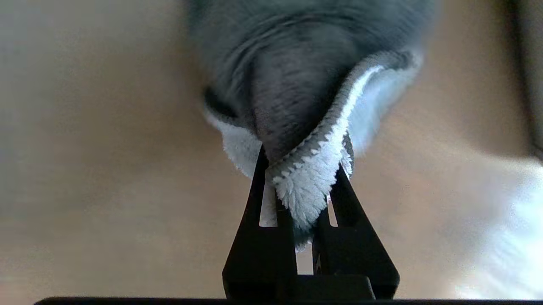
<question>How much more distant than pixel 24,258 is pixel 148,278 (inches)?</question>
<answer>1.2 inches</answer>
<question>What's nearer the camera in this picture, pixel 121,262 or pixel 471,73?
[A] pixel 471,73
[B] pixel 121,262</question>
<answer>B</answer>
<question>Which object has the greater depth, pixel 172,220 or pixel 404,236?
[A] pixel 172,220
[B] pixel 404,236</question>
<answer>B</answer>
<question>How far into the scene is pixel 458,246, counting from the camera?
[A] 14.0 inches
[B] 3.6 inches
[C] 5.6 inches
[D] 8.9 inches</question>
<answer>A</answer>
<question>Could you tell me how far apart pixel 471,73 and pixel 24,258 really are?
[A] 12.5 inches
[B] 27.3 inches</question>
<answer>A</answer>
<question>How far is pixel 404,236 from pixel 148,278?
[A] 14.0 inches
[B] 9.3 inches
[C] 6.2 inches
[D] 4.2 inches</question>
<answer>B</answer>
